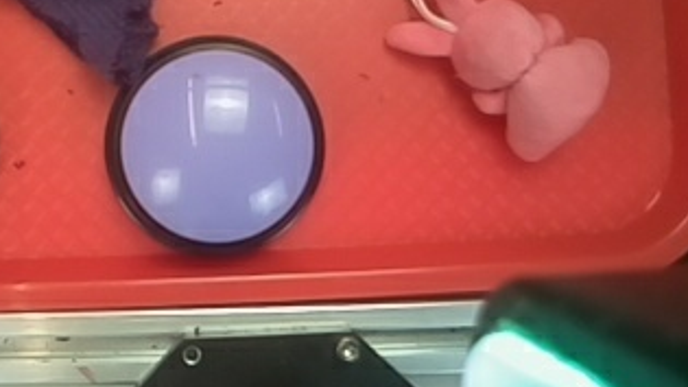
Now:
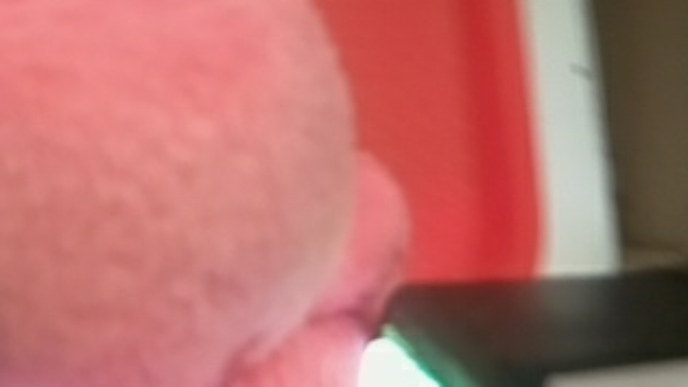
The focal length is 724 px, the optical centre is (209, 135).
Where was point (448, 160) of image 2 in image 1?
[651, 96]
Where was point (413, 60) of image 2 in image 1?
[624, 13]
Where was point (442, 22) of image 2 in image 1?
out of view
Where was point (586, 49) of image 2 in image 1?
out of view
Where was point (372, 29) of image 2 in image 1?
out of view
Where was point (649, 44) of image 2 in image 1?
out of view
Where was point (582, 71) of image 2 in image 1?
out of view
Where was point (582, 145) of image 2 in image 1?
out of view
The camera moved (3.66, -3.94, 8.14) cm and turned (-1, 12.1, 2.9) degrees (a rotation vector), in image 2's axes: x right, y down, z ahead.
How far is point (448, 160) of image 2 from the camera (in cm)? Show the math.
Same point in image 1: (651, 96)
Lens distortion: too large to triangulate
Depth ≈ 25.5 cm
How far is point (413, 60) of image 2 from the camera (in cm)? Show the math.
Same point in image 1: (624, 13)
Lens distortion: too large to triangulate
Depth ≈ 25.1 cm
